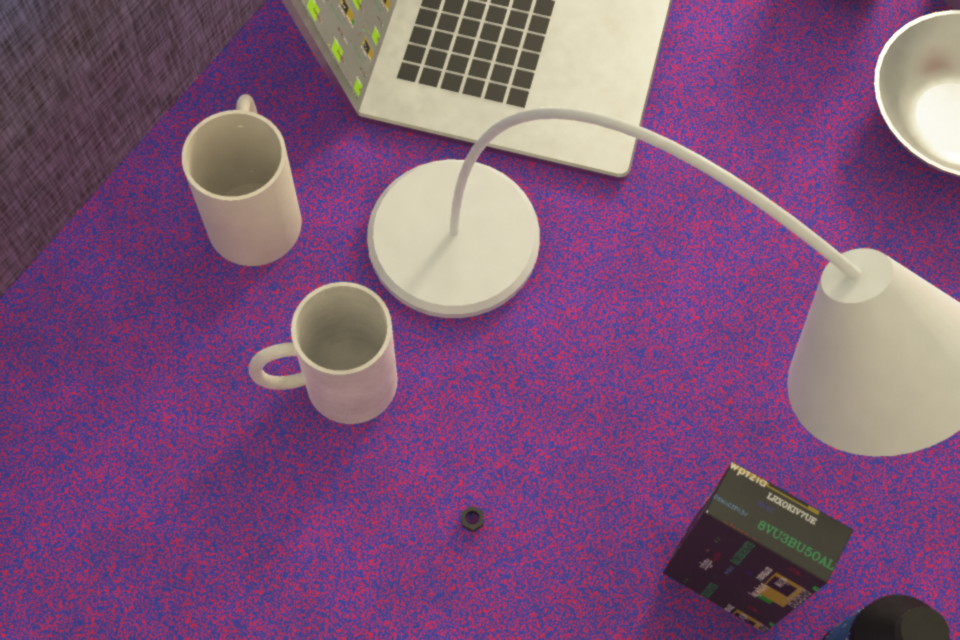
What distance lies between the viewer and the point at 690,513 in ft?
3.255

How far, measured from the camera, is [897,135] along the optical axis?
1072 millimetres

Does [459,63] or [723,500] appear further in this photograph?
[459,63]

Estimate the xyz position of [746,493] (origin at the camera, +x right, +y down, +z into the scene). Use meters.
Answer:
(0.164, 0.107, 0.819)

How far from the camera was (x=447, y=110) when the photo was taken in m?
1.110

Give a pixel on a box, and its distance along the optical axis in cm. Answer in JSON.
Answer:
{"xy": [757, 549], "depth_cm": 81.7}

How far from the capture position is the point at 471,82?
1119 mm

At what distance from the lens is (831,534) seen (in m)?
0.810

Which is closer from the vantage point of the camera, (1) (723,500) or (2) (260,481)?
(1) (723,500)

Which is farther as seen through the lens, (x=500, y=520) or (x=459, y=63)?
(x=459, y=63)

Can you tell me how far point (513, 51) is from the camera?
3.715ft

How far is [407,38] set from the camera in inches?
44.74

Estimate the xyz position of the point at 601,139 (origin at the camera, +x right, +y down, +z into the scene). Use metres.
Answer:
(0.101, -0.149, 1.102)

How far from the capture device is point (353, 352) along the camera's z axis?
103.2 centimetres

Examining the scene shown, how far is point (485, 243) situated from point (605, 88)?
0.180 m

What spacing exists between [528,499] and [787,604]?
0.211 m

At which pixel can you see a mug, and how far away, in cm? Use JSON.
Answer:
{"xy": [339, 343], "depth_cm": 103.5}

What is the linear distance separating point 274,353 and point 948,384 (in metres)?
0.448

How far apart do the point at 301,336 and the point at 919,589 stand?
19.16 inches
